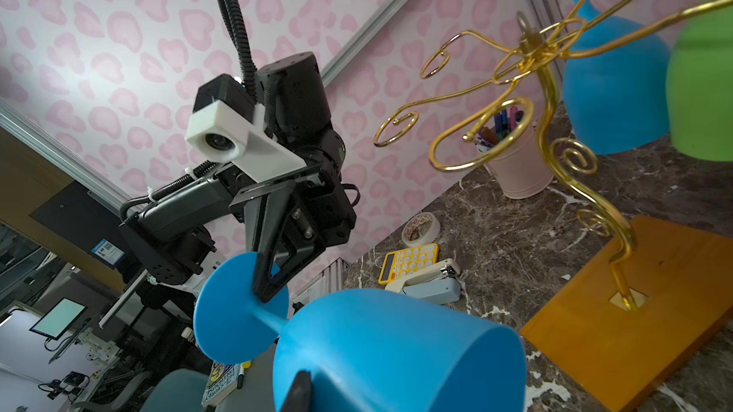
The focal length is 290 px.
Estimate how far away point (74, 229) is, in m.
0.81
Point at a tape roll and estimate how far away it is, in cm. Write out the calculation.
Location: (425, 218)
Edges: (401, 233), (439, 224)
Span in the image = √((439 - 401)² + (233 - 224)²) = 39 px
True span ≈ 9.8 cm
Distance from the camera = focal length × true span / span in the image = 290 × 9.8 / 39 = 72.9 cm
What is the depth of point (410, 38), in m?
0.64
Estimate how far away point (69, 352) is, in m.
2.67
